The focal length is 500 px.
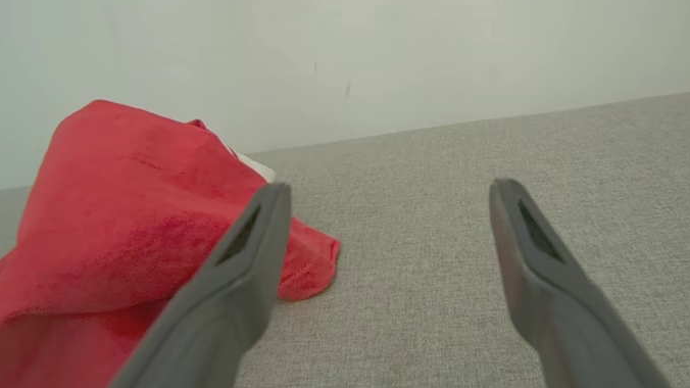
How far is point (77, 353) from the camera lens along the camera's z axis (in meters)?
0.22

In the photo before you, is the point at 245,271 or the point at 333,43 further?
the point at 333,43

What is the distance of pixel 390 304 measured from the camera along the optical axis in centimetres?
26.3

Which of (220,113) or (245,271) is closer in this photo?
(245,271)

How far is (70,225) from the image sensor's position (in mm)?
220

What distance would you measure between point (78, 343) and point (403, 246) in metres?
0.17

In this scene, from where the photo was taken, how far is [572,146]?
1.193ft

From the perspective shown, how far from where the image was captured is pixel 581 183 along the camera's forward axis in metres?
0.31

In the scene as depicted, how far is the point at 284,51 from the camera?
622 mm

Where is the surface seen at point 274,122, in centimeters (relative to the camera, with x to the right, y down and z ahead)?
(-9.1, -9.5, 67.2)

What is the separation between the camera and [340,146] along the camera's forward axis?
474mm

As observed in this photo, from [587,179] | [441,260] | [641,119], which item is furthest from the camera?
[641,119]

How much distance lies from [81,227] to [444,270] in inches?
6.91

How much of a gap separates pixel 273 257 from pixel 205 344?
0.03 meters

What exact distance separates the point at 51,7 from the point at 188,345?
71.0 cm

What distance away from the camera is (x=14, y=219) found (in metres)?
0.48

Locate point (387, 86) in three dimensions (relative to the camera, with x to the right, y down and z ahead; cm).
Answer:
(5.4, -13.5, 62.0)

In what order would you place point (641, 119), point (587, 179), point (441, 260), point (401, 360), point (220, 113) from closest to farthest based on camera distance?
1. point (401, 360)
2. point (441, 260)
3. point (587, 179)
4. point (641, 119)
5. point (220, 113)

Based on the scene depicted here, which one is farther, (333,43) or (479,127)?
(333,43)

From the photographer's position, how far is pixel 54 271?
20.6cm

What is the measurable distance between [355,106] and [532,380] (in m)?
0.48

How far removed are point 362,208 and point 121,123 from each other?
0.508 feet

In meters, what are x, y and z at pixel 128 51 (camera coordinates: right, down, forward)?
(-0.270, -0.180, 0.659)
